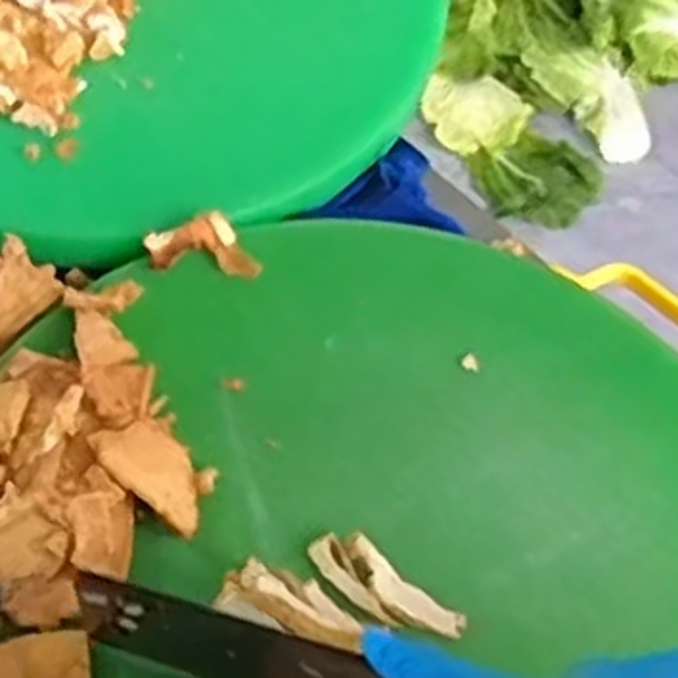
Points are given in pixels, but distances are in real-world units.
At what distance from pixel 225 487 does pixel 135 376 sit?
0.230 ft

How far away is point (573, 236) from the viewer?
5.802 feet

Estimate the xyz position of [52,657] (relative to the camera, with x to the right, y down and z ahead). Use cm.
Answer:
(-12.1, 13.6, 47.3)

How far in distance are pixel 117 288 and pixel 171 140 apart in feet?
0.35

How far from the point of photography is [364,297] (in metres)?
0.61

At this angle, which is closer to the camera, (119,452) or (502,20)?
(119,452)

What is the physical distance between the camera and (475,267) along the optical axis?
0.62 m

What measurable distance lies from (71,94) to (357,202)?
0.17 m

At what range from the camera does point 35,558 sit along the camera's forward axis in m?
0.48

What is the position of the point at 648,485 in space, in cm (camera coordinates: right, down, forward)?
(14.3, 7.0, 56.9)

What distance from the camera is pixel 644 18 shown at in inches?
76.76

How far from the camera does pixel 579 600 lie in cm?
53.2

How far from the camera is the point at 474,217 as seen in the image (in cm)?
66.4

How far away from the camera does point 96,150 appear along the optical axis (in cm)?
62.4

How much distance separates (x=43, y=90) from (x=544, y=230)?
1.20 metres

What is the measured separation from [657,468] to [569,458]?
0.133 feet

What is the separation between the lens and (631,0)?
1.94 metres

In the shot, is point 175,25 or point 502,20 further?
point 502,20

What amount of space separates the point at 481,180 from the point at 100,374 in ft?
4.24

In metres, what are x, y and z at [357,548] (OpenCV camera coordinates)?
(0.008, 0.096, 0.527)

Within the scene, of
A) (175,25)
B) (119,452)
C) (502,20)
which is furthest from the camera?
(502,20)

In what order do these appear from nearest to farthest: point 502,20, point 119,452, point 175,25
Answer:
point 119,452 → point 175,25 → point 502,20
